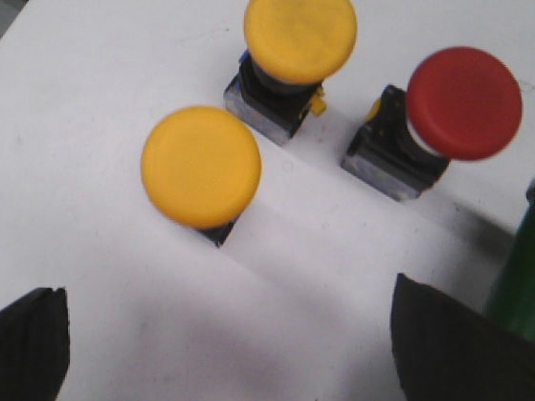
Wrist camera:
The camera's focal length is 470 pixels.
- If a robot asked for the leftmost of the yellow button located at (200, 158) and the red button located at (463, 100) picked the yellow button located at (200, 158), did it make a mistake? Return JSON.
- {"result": "no"}
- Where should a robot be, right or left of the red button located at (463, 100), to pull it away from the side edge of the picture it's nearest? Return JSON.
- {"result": "left"}
